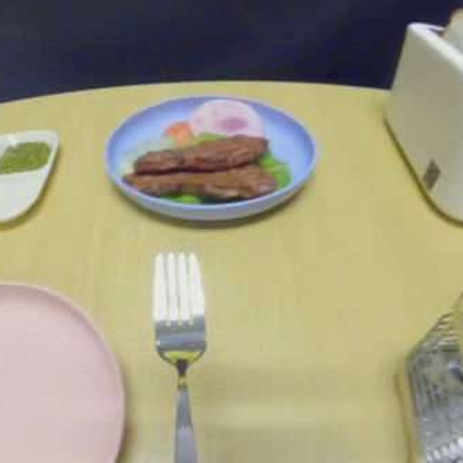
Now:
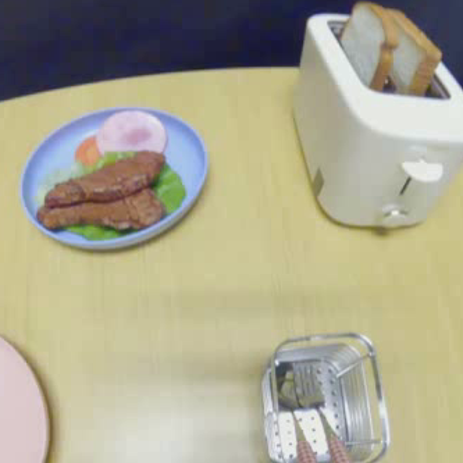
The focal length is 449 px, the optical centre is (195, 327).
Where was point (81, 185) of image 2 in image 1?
[180, 152]
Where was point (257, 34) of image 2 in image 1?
[333, 55]
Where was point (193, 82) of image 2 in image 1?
[279, 89]
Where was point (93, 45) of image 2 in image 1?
[178, 49]
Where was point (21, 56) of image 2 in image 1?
[102, 51]
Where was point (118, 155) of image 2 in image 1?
[214, 136]
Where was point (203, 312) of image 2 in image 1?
[321, 294]
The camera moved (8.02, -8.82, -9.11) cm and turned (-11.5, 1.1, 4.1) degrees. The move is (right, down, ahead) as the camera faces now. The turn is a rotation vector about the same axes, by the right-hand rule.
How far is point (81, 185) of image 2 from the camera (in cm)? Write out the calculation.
In image 1: (180, 152)
Lens distortion: too large to triangulate
Depth by eye ≈ 42.8 cm
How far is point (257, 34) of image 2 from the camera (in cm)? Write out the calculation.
In image 1: (333, 55)
Lens distortion: too large to triangulate
Depth by eye ≈ 53.9 cm
